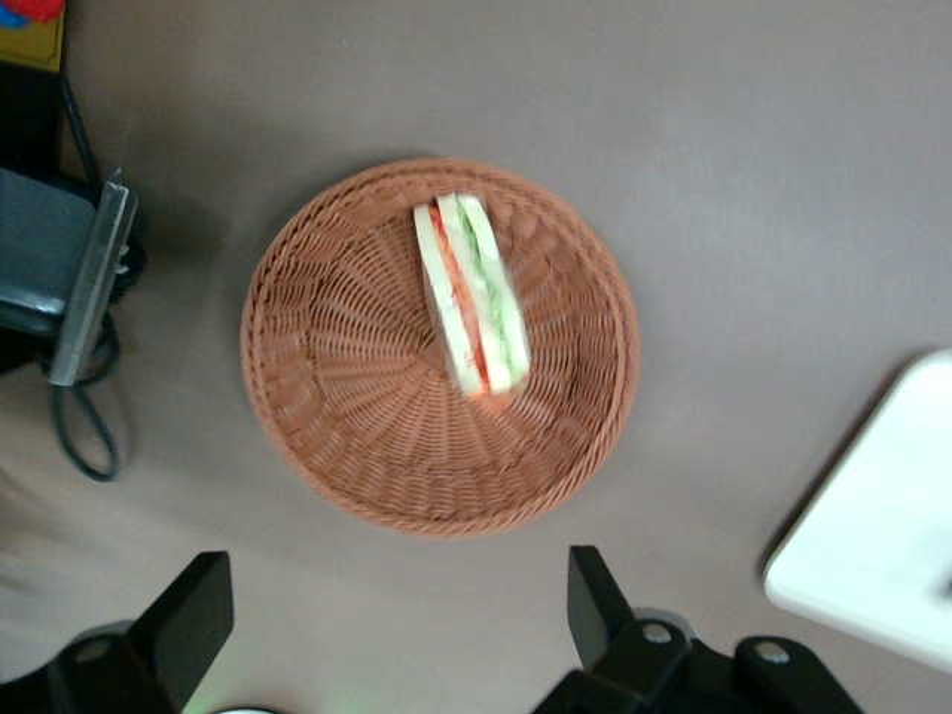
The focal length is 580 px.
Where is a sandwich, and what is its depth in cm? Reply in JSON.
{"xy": [472, 295], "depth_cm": 36.3}
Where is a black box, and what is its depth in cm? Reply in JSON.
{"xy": [45, 268], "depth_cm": 40.1}
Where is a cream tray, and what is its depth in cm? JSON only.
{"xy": [878, 552], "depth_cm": 53.2}
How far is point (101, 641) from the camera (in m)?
0.104
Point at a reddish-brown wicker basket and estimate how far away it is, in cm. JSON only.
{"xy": [344, 387], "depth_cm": 47.8}
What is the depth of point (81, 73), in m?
0.417
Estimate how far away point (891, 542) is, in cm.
52.8
